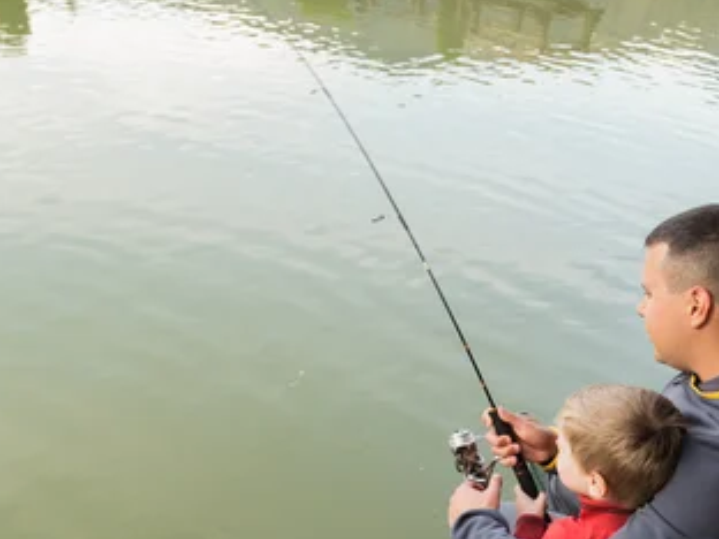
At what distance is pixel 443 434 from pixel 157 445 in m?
1.25

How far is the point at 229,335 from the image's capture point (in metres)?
4.57

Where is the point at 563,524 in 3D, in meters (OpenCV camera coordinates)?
(0.39, 0.49, 1.67)

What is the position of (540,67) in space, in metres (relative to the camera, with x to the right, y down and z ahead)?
(2.06, -2.28, 10.33)

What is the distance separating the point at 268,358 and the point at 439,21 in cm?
907

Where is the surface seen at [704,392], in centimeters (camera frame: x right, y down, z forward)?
(62, 22, 157)

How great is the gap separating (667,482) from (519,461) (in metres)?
0.63

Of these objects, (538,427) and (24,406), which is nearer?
(538,427)

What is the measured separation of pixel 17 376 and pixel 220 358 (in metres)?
0.94

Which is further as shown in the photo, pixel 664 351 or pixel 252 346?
pixel 252 346

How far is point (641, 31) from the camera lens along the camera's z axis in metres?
13.0

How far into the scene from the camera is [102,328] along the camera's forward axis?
456 cm

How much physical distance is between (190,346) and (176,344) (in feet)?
0.24

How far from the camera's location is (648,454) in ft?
4.79

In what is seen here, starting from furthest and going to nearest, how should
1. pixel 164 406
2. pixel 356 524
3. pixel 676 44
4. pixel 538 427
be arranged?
pixel 676 44
pixel 164 406
pixel 356 524
pixel 538 427

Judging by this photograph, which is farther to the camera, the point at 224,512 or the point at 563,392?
the point at 563,392

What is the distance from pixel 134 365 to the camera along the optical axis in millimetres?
4285

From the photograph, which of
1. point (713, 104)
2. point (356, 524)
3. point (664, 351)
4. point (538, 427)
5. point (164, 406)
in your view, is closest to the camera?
point (664, 351)

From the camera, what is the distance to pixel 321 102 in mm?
8137

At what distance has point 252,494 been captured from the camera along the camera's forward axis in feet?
11.5

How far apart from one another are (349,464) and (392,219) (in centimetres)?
246

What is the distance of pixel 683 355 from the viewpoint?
1656 millimetres

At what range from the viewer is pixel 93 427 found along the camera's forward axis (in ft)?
12.6
